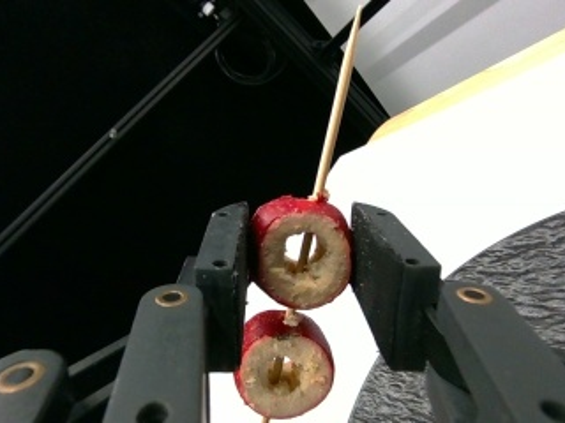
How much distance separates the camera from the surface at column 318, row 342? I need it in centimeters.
Looks like 10.4 cm.

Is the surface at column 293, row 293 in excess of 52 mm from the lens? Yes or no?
yes

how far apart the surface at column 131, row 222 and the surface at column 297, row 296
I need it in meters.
They're about 1.245 m apart.

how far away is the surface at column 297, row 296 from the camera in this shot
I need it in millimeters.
It's about 109 mm away.

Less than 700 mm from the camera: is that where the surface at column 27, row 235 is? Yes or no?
no

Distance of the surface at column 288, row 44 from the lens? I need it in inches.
That's 55.2 in.

